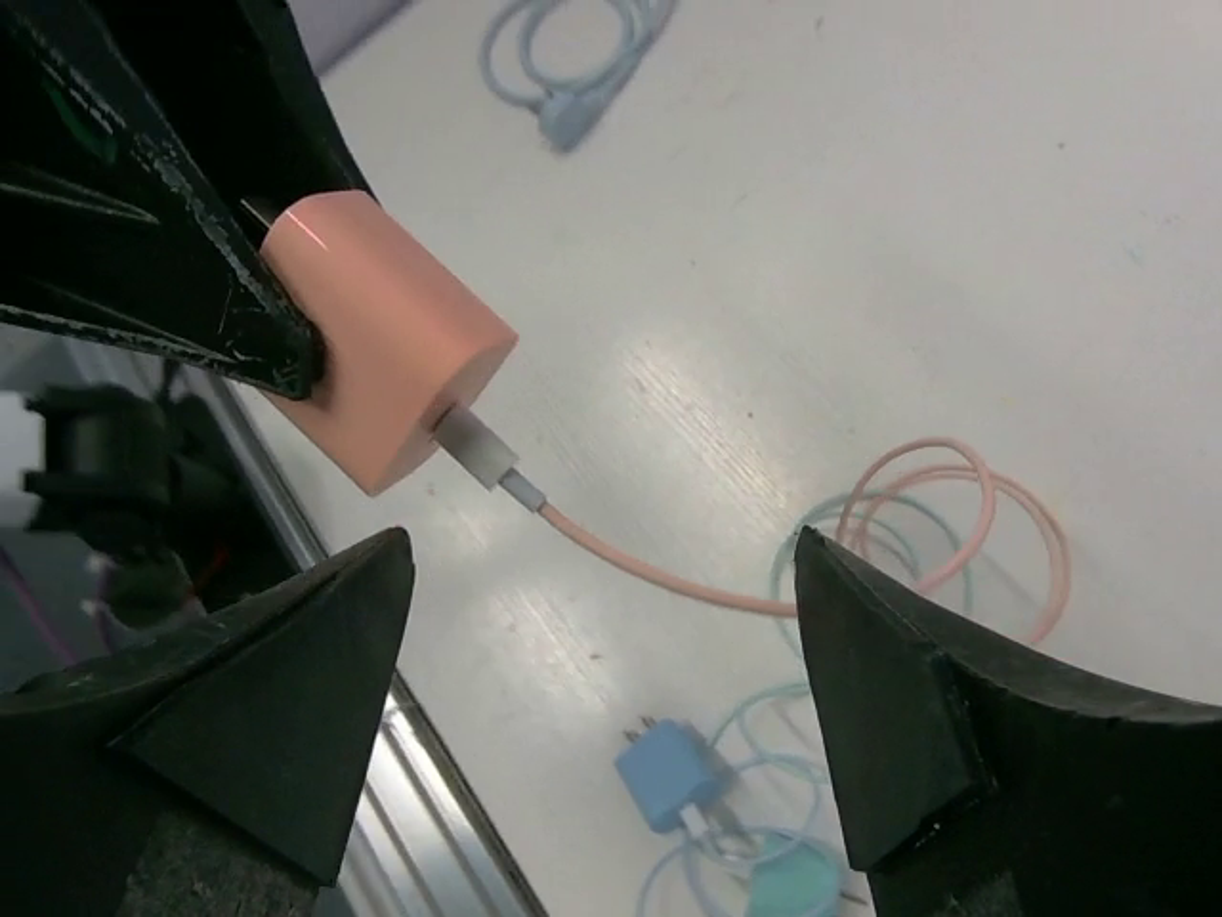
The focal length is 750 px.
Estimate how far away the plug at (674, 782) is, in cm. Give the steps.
True span ≈ 4.6 cm
Endpoints: (640, 738), (694, 807)
Apparent span = √((694 − 640)² + (807 − 738)²) = 88 px
Distance from the camera = focal length × true span ÷ apparent span = 750 × 4.6 ÷ 88 = 39.2 cm
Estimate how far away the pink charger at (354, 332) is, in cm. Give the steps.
True span ≈ 4.5 cm
Endpoints: (262, 246), (444, 415)
Apparent span = √((444 − 262)² + (415 − 246)²) = 248 px
Distance from the camera = focal length × true span ÷ apparent span = 750 × 4.5 ÷ 248 = 13.6 cm
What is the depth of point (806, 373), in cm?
48.3
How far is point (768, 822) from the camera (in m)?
0.413
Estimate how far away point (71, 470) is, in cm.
41.3
